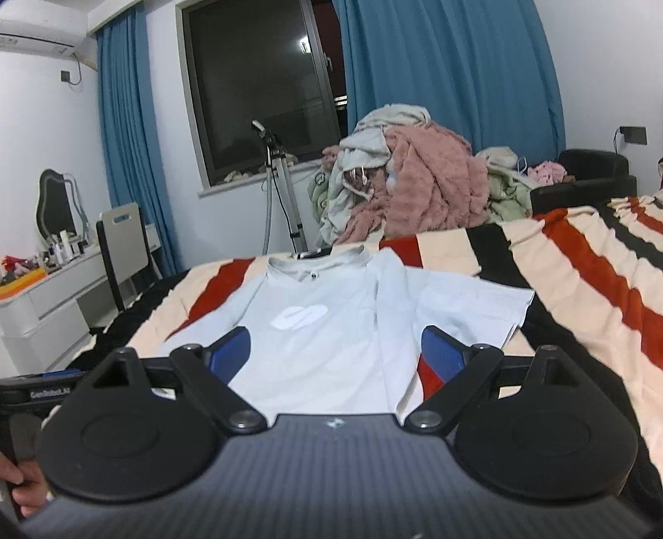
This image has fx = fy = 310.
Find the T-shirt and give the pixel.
[332, 332]
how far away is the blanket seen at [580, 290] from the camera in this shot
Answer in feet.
1.3 ft
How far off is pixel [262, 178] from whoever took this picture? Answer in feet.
5.8 ft
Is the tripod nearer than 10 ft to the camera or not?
yes
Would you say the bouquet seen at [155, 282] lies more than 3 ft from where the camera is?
not in the image
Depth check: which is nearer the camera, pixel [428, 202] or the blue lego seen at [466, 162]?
no blue lego in this image
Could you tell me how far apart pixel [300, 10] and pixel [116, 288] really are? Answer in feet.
6.4 ft
